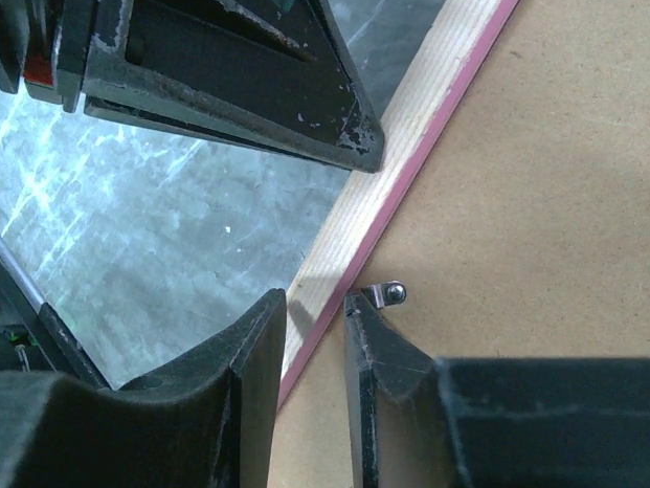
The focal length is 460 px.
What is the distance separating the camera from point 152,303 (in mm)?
228

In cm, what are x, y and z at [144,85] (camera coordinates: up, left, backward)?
(3.0, 3.4, -8.6)

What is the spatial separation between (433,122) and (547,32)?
4.2cm

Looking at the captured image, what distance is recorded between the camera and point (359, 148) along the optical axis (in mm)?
129

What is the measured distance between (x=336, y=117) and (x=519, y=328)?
82mm

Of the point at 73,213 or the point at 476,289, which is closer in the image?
the point at 476,289

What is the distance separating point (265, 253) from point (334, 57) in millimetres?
91

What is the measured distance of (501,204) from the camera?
138mm

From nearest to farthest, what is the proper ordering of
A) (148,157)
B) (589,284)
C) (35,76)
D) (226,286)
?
(35,76)
(589,284)
(226,286)
(148,157)

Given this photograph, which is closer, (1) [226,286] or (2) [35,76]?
(2) [35,76]

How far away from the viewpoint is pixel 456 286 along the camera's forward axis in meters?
0.146

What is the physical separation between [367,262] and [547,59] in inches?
3.34

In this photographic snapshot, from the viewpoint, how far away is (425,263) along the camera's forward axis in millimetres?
151

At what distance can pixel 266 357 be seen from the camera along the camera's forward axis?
0.112m

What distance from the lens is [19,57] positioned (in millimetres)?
88

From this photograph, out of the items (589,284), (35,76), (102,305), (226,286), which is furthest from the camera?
(102,305)

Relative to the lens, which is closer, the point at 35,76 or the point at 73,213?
the point at 35,76

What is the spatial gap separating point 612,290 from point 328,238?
0.277 ft

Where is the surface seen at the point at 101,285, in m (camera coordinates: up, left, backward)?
(-0.023, 0.124, -0.252)

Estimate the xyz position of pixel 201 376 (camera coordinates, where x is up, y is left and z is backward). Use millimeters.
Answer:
(-23, 21, -79)

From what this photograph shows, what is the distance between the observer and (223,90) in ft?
0.332

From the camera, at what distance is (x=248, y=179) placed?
0.635 feet

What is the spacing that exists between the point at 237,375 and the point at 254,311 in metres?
0.041
